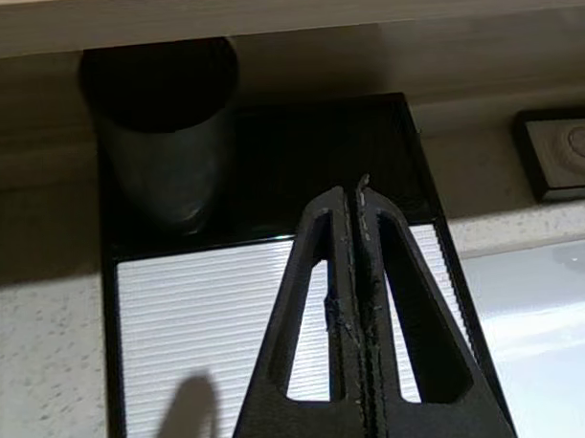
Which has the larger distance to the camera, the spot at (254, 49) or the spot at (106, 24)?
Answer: The spot at (254, 49)
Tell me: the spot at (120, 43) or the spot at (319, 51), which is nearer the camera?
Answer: The spot at (120, 43)
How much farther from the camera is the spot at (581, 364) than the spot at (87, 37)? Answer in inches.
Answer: 16.1 in
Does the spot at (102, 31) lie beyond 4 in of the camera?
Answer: Yes
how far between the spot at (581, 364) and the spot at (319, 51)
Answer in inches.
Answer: 15.5 in
